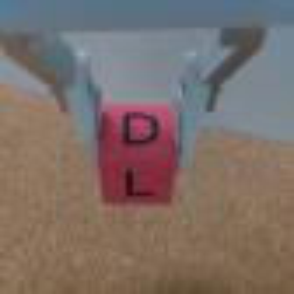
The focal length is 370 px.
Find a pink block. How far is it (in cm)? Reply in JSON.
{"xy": [138, 152], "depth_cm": 16.7}
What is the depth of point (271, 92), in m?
0.38
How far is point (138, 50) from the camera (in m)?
0.40
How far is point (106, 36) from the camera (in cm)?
40.2
